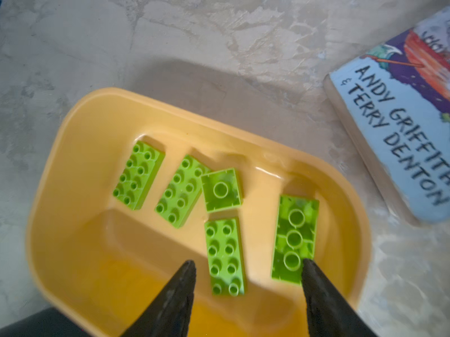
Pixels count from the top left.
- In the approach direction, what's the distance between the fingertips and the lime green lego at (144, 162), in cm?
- 12.1 cm
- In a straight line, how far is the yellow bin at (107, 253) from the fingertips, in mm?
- 188 mm
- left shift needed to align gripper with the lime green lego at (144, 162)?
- yes
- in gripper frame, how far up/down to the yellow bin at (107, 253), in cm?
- down by 7.8 cm
